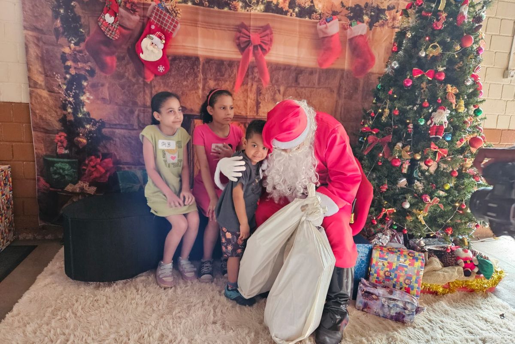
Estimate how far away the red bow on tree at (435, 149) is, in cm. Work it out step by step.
Edge pixels: (430, 143), (446, 156)
Physical span ≈ 14.0 cm
Span in the image = √((446 − 430)² + (156 − 143)²) = 21 px
Focal length ≈ 320 px
Distance from the camera = focal length × physical span ÷ span in the image = 320 × 14.0 ÷ 21 = 213.3 cm
